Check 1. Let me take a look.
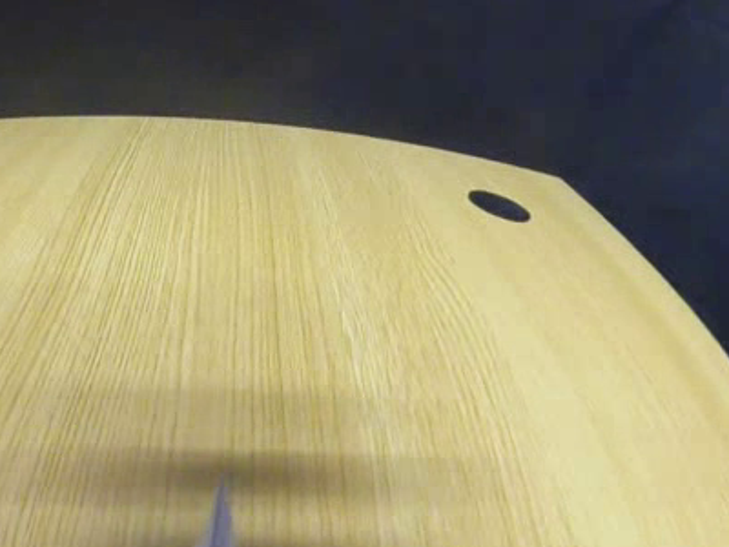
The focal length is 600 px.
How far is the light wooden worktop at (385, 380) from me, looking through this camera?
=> Approximately 275 mm.
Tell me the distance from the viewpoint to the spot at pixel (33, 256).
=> 303 mm, roughly.
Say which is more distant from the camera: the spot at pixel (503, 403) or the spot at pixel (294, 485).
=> The spot at pixel (503, 403) is further away.
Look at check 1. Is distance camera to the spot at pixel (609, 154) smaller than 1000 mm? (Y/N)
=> Y
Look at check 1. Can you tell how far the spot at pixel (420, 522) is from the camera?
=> About 207 mm from the camera.
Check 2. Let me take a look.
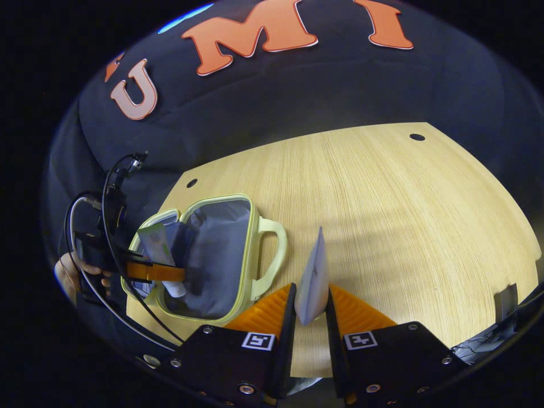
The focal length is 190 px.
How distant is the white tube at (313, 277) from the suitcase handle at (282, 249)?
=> Looks like 173 mm.
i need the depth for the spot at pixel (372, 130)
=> I'd say 540 mm.
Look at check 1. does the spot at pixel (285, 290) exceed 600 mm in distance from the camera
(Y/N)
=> N
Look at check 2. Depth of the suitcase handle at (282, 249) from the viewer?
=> About 281 mm from the camera.
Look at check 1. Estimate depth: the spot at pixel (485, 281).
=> Somewhere near 392 mm.
